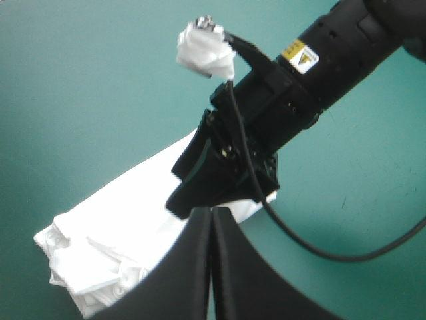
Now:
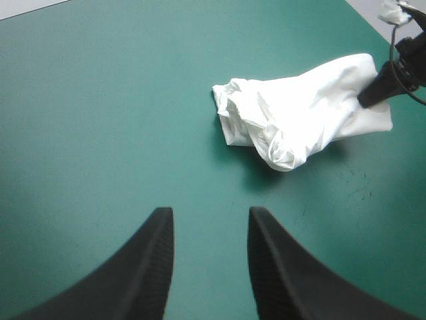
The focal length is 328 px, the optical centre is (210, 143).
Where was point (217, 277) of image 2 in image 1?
hidden
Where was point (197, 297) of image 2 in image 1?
hidden
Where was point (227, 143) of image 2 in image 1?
hidden
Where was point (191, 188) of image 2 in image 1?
hidden
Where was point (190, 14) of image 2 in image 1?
out of view
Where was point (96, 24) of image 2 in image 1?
out of view
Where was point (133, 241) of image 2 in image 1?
on the gripper
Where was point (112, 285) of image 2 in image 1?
on the gripper
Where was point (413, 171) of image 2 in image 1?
out of view
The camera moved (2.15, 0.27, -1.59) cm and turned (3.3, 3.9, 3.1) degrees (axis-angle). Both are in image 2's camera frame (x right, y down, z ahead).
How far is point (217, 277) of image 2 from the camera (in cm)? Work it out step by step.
In image 1: hidden, so can't triangulate
Estimated depth ≈ 42.8 cm
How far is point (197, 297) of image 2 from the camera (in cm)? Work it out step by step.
In image 1: hidden, so can't triangulate
Estimated depth ≈ 41.1 cm
